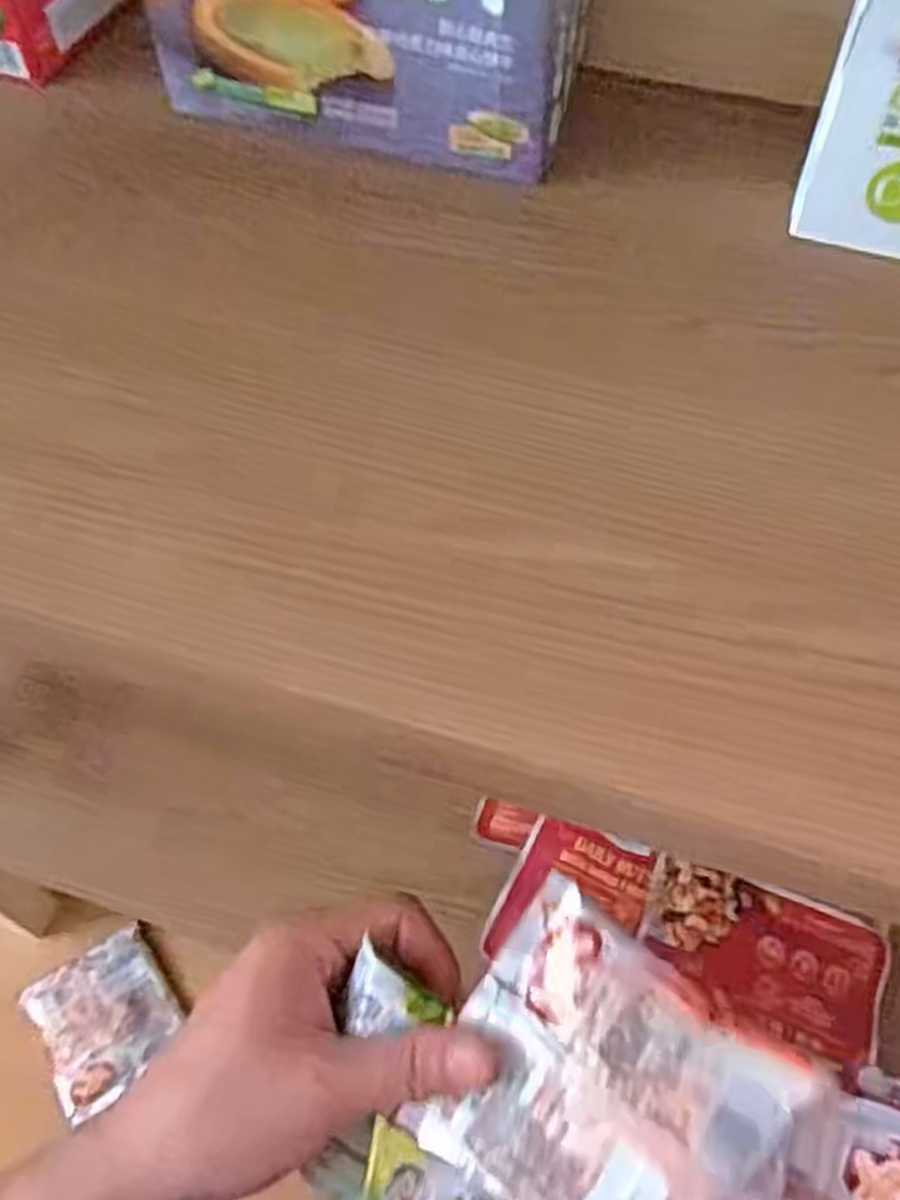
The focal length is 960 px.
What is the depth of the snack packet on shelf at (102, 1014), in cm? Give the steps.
Edge pixels: (51, 1084), (185, 998)
True span ≈ 12.9 cm
Span in the image = √((185 - 51)² + (1084 - 998)²) = 159 px
Distance = focal length × true span / span in the image = 960 × 12.9 / 159 = 77.9 cm
